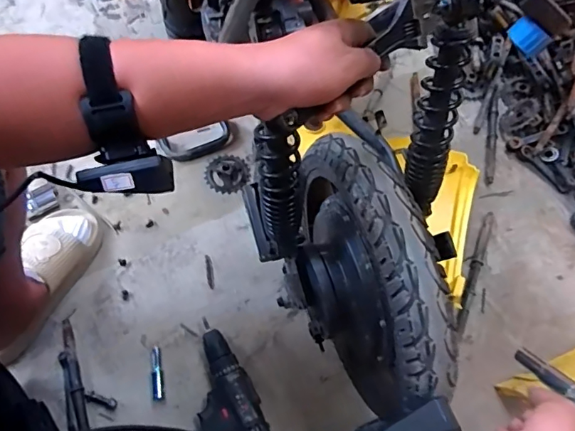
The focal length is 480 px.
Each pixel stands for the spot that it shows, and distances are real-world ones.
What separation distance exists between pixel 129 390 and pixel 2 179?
42.9 centimetres

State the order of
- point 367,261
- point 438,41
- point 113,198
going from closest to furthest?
point 438,41 < point 367,261 < point 113,198

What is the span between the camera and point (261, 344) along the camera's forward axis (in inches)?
31.64

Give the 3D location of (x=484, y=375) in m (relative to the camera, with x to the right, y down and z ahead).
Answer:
(0.336, 0.273, 0.815)

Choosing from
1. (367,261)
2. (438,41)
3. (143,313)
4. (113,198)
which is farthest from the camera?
(113,198)

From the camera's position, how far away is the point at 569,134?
39.26 inches

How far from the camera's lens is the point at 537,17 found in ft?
1.20

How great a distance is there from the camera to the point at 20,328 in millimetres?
746

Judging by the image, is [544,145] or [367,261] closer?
[367,261]

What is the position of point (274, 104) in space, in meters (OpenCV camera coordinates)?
(-0.010, -0.087, 0.375)

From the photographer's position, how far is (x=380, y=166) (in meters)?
0.52

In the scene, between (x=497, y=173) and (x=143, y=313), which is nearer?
(x=143, y=313)

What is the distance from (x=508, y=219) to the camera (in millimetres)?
948

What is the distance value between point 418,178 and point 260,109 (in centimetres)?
28.3

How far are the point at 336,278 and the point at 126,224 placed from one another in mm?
467

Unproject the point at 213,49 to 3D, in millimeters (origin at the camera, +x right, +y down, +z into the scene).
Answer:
(-54, -122, 350)

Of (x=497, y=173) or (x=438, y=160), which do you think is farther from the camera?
(x=497, y=173)

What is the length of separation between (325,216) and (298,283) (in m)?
0.10

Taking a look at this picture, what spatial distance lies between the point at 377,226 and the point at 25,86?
32.7cm

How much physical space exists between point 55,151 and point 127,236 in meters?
0.53

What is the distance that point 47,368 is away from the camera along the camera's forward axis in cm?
77.0

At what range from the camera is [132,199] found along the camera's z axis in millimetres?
907

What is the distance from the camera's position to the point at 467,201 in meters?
0.91
